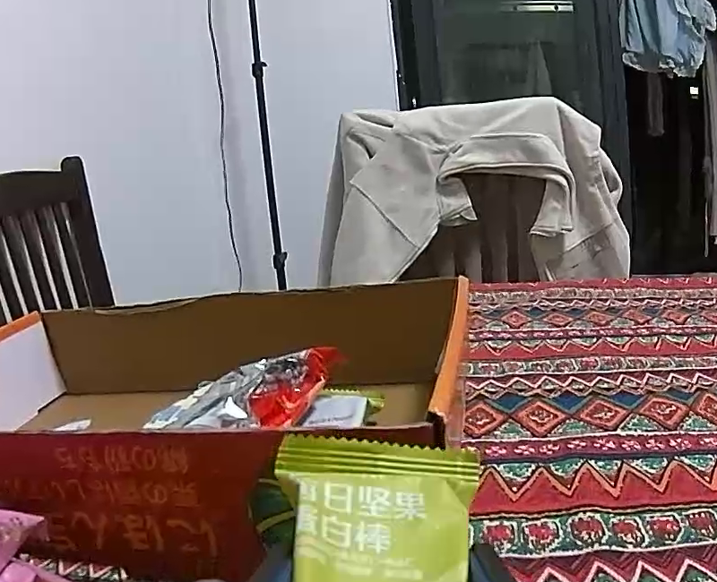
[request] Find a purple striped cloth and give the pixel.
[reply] not visible
[request] So how far away from us is pixel [566, 353] in this picture in metres? A rough figure will do.
[reply] 0.47
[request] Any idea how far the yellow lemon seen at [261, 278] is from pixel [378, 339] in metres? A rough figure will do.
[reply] can't see any yellow lemon
[request] Say the depth of the green snack bar seen at [378, 562]. Measure in metres. A rough figure will do.
[reply] 0.12
[request] Report the depth value at pixel [29, 362]. Measure in metres. A rough figure will do.
[reply] 0.46
[request] At which pixel can you see the cardboard box, and how far away, in metres?
[reply] [150, 500], 0.23m
